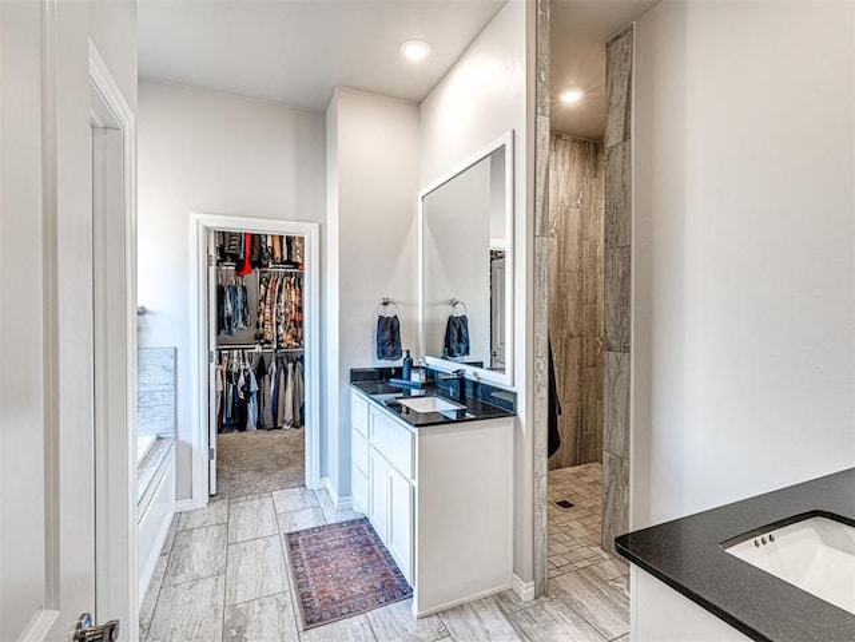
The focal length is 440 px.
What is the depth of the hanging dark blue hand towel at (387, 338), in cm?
312.3
